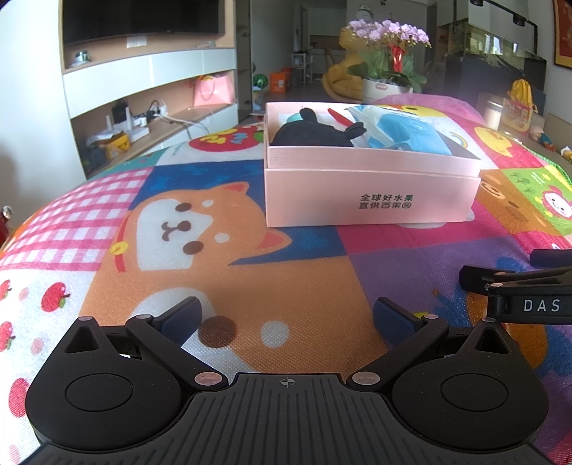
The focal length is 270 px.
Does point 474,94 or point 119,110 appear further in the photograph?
point 474,94

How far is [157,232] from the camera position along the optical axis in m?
0.216

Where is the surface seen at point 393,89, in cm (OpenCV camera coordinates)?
(48.1, -66.2, 101.2)

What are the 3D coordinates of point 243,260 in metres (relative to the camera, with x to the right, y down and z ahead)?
(-0.031, 0.018, 0.191)

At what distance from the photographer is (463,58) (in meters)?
1.448

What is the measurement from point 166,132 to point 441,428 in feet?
5.588

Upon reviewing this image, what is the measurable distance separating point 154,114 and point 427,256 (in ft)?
6.370

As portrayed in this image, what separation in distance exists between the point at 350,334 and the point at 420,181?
0.137 metres

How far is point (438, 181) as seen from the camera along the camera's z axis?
0.654 feet

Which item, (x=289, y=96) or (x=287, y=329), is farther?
(x=289, y=96)

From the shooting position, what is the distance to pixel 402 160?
0.617ft

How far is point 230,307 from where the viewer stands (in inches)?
6.21

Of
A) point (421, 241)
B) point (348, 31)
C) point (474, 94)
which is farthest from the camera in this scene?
point (474, 94)

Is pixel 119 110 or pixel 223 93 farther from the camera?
pixel 223 93

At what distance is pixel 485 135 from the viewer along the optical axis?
459mm

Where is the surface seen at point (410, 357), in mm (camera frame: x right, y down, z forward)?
(37, 36, 67)

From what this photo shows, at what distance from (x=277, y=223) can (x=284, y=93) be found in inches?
164.17

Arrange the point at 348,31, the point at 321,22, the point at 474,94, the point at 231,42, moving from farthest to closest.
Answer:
1. the point at 321,22
2. the point at 231,42
3. the point at 474,94
4. the point at 348,31

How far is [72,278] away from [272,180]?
0.184 metres

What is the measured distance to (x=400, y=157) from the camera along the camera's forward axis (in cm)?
18.7

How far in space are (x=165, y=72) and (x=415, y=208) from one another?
1597mm

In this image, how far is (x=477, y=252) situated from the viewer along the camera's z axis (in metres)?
0.194

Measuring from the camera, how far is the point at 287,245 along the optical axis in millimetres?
203
